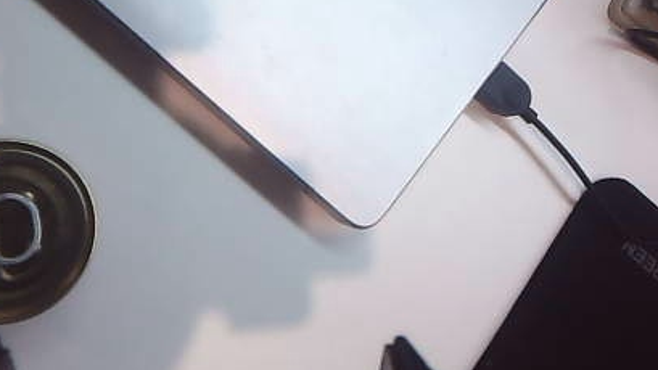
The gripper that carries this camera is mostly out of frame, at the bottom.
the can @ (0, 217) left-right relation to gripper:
left
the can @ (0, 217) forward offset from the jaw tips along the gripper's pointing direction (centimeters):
10
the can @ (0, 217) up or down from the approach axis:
down
